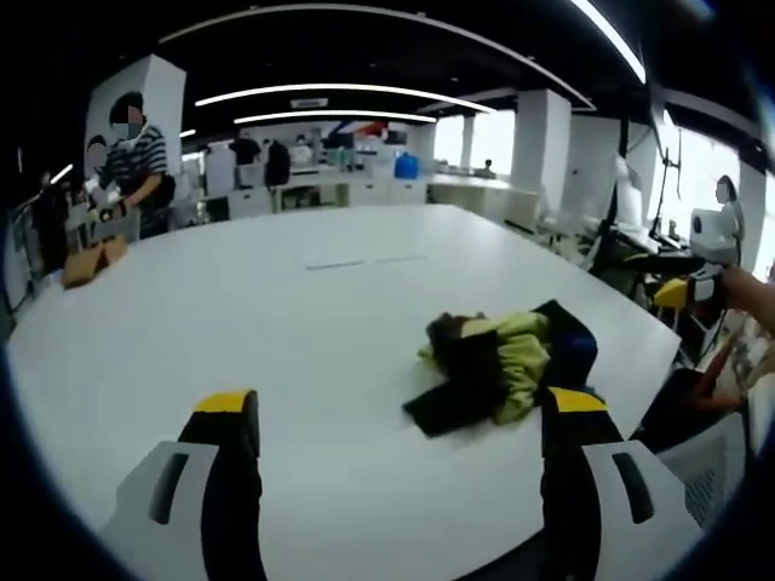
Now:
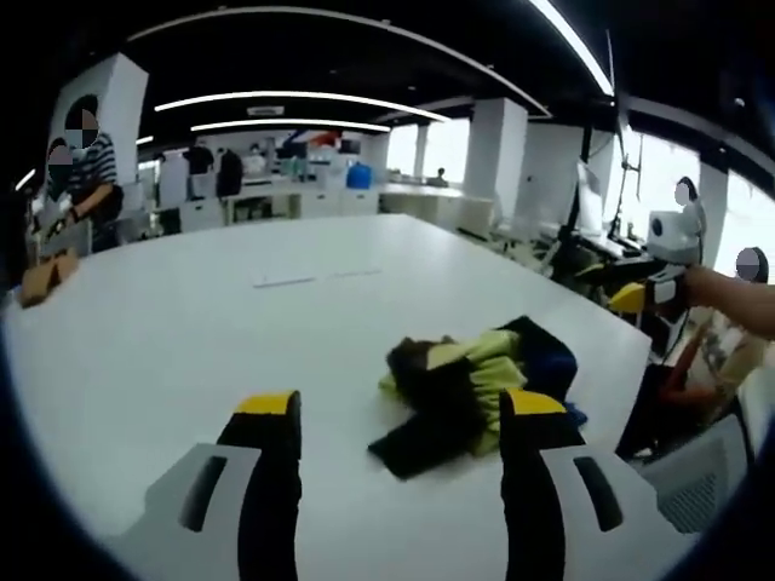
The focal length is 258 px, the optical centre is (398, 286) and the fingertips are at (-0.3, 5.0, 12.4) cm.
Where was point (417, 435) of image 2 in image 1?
[446, 398]
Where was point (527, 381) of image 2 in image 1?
[550, 359]
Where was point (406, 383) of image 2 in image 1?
[442, 352]
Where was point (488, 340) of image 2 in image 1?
[517, 319]
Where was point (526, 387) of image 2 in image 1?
[549, 366]
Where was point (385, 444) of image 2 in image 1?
[417, 404]
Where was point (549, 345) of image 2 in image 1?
[572, 327]
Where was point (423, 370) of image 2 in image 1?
[456, 339]
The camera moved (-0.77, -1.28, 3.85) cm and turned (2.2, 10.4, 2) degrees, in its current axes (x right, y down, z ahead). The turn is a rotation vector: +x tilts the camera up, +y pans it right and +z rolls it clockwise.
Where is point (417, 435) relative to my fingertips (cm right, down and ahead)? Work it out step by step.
Same point in image 1: (446, 398)
Lens distortion: too large to triangulate
Depth ≈ 20.4 cm
Right of the camera ≈ 1.7 cm
Down from the camera ≈ 13.3 cm
From the fingertips = (right, down, depth) - fingertips = (1.7, 13.3, 20.4) - (-0.3, 5.0, 12.4) = (2.0, 8.3, 8.0) cm
Between the fingers? no
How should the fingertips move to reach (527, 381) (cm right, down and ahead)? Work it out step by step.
Same point in image 1: (550, 359)
Lens distortion: too large to triangulate
Depth ≈ 24.7 cm
Right of the camera ≈ 14.3 cm
Down from the camera ≈ 10.6 cm
From the fingertips = (right, down, depth) - fingertips = (14.3, 10.6, 24.7) - (-0.3, 5.0, 12.4) = (14.6, 5.6, 12.3) cm
Between the fingers? no
